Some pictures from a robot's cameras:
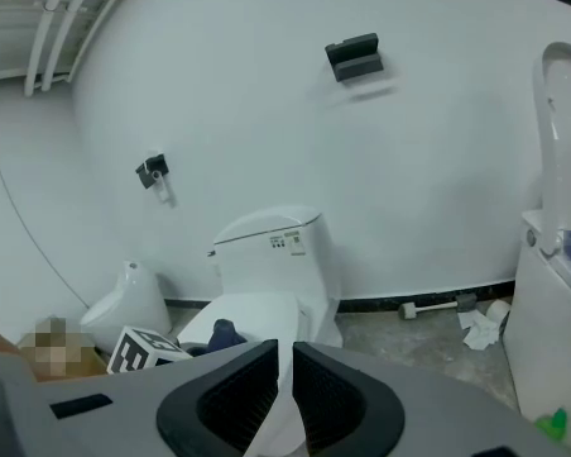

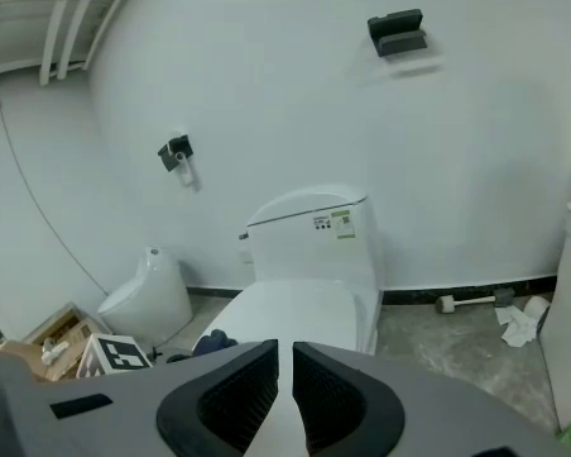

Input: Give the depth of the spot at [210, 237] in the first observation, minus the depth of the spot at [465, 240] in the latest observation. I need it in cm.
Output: 47.2
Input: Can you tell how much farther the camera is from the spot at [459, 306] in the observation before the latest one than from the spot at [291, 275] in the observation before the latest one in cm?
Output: 8.9
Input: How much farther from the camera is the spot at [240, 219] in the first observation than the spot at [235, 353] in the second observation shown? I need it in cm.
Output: 53.4
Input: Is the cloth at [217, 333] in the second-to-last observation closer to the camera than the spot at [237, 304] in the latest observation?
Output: yes
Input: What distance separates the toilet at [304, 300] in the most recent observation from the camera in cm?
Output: 40.0
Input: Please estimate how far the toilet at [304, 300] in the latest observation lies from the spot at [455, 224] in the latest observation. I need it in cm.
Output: 65.0
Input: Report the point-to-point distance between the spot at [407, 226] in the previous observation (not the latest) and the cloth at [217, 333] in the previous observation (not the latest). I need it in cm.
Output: 73.9
